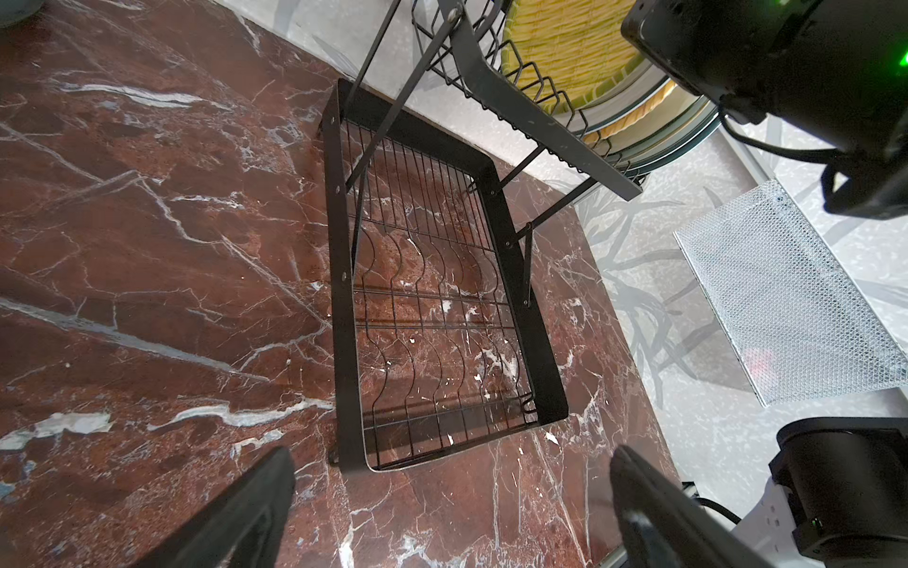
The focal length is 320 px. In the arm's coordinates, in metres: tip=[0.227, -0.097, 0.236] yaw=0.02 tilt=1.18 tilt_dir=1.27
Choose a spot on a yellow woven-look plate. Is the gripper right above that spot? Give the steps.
Yellow woven-look plate: pixel (565, 34)
Where the gripper would land: (267, 494)
Offset right in the picture ≈ 0.089 m
Offset up in the picture ≈ 0.324 m
Picture right, in the arm's axes = (cos(yaw), sin(yaw)) = (cos(0.02), sin(0.02)) = (1.000, 0.020)
Picture up, in the arm's axes = (-sin(yaw), cos(yaw)) = (-0.020, 1.000)
Move = offset right × picture right + offset up × picture up = 0.089 × (1.000, 0.020) + 0.324 × (-0.020, 1.000) = (0.083, 0.326) m
Target = tip + move = (0.227, -0.097) + (0.083, 0.326) = (0.310, 0.229) m
Distance to move = √(0.083² + 0.326²) = 0.336 m
Lined up (within 0.02 m)? 0.336 ≥ 0.02, so no
